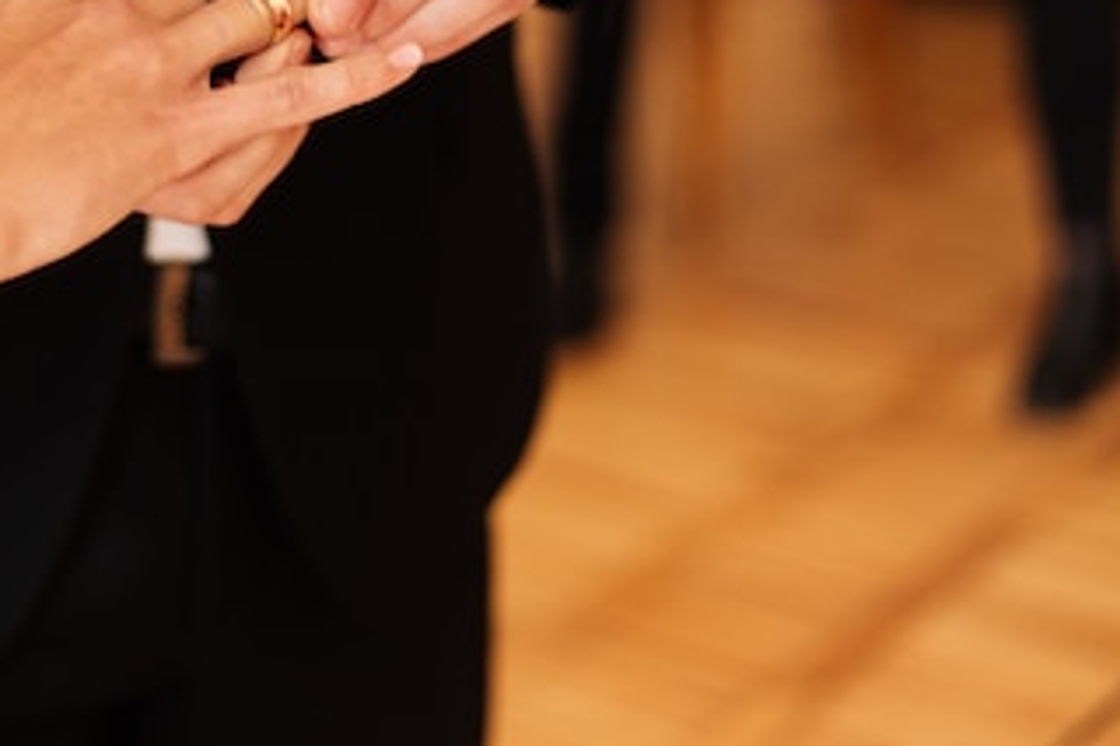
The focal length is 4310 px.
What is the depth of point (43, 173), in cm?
174.5
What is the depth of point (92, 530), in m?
1.996
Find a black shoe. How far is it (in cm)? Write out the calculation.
Position in the image: (1079, 334)
Endpoints: (1048, 411), (1107, 250)
Size in the image = sqrt((1107 - 1048)**2 + (411 - 250)**2) = 171 px
Physical size ~ 14.9 cm
Depth = focal length * physical size / size in the image = 4310 * 14.9 / 171 = 375.5 cm
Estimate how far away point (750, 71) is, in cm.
467.6
